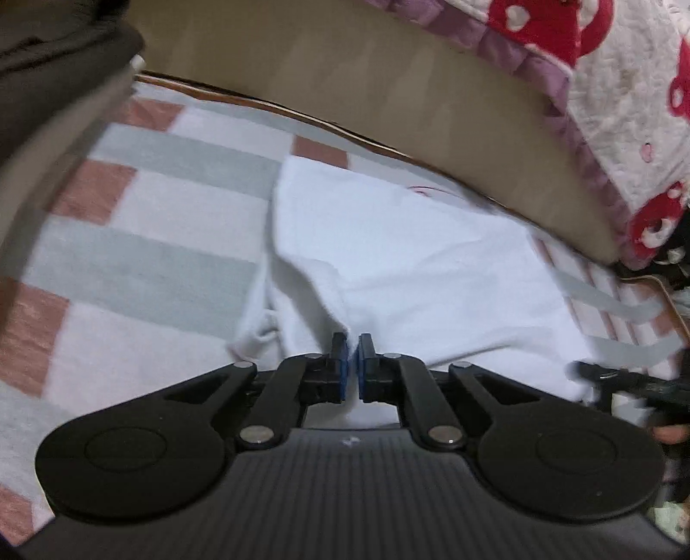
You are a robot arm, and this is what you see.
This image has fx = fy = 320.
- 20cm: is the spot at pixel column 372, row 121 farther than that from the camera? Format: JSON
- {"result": true}
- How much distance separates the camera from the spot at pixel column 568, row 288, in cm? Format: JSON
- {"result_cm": 42.0}
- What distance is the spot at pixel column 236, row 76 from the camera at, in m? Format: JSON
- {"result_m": 0.336}
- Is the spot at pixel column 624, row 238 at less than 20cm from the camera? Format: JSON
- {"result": false}
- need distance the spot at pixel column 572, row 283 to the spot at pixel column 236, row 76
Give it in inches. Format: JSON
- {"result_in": 22.9}
